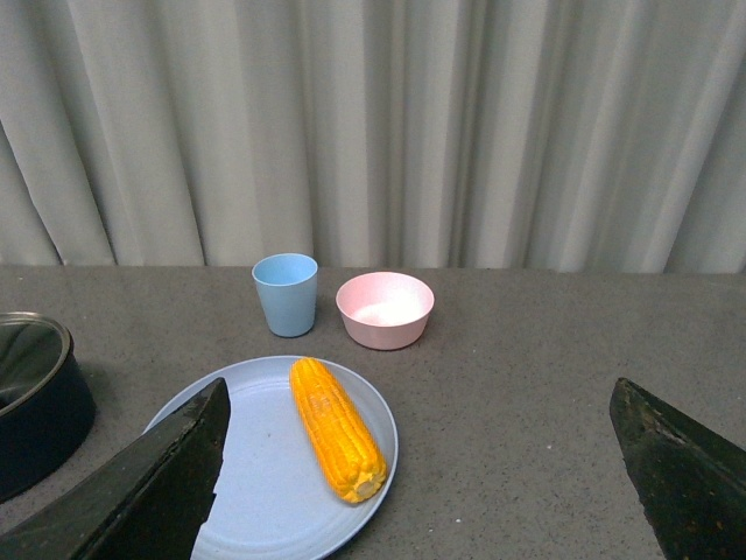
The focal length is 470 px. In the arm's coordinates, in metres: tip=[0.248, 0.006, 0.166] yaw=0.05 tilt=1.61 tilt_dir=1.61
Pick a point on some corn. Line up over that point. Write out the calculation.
Corn: at (336, 426)
Going straight down, the gripper lands: below the picture
Gap right in the picture ≈ -0.043 m
Gap up in the picture ≈ 0.209 m
Picture right, in the arm's axes = (cos(yaw), sin(yaw)) = (cos(0.05), sin(0.05)) = (0.999, 0.050)
Picture up, in the arm's axes = (-sin(yaw), cos(yaw)) = (-0.050, 0.999)
Move = gap right × picture right + gap up × picture up = -0.043 × (0.999, 0.050) + 0.209 × (-0.050, 0.999) = (-0.053, 0.207) m
Goal = tip + move = (0.248, 0.006) + (-0.053, 0.207) = (0.195, 0.213) m
Length of the move = √((-0.053)² + 0.207²) = 0.214 m
Lined up before the move (within 0.02 m)? 0.214 ≥ 0.02, so no
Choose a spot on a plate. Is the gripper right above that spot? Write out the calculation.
Plate: at (262, 466)
Going straight down, the gripper lands: below the picture
Gap right in the picture ≈ -0.110 m
Gap up in the picture ≈ 0.209 m
Picture right, in the arm's axes = (cos(yaw), sin(yaw)) = (cos(0.05), sin(0.05)) = (0.999, 0.050)
Picture up, in the arm's axes = (-sin(yaw), cos(yaw)) = (-0.050, 0.999)
Move = gap right × picture right + gap up × picture up = -0.110 × (0.999, 0.050) + 0.209 × (-0.050, 0.999) = (-0.120, 0.203) m
Goal = tip + move = (0.248, 0.006) + (-0.120, 0.203) = (0.128, 0.209) m
Length of the move = √((-0.120)² + 0.203²) = 0.236 m
Lined up (within 0.02 m)? 0.236 ≥ 0.02, so no
